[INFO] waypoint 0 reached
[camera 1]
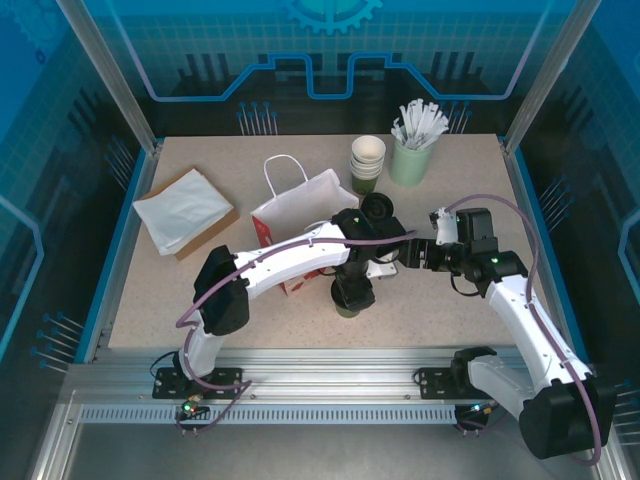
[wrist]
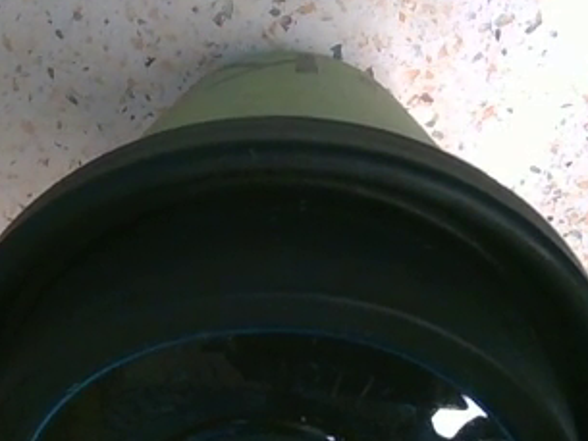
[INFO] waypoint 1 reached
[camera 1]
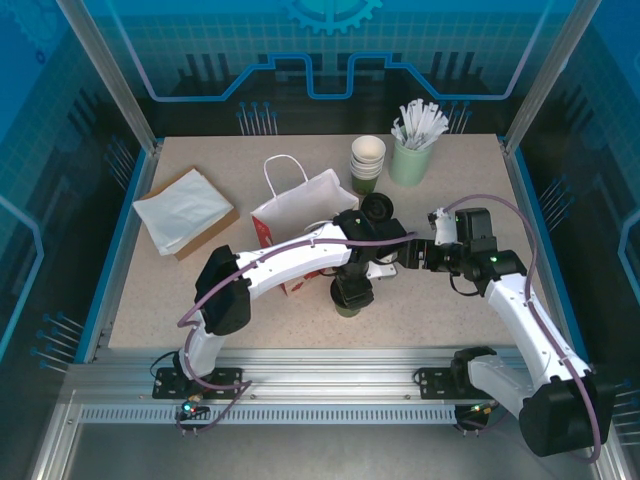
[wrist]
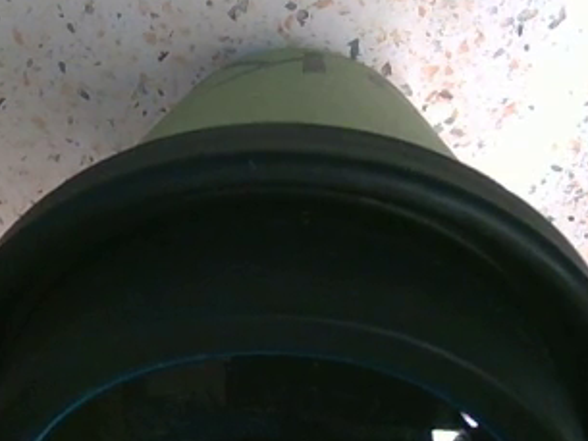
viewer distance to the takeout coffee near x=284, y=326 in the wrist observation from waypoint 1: 6.5 centimeters
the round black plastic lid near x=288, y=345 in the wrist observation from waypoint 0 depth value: 7.4 centimeters
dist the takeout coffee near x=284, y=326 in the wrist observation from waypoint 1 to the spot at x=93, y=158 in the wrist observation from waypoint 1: 13.7 centimeters
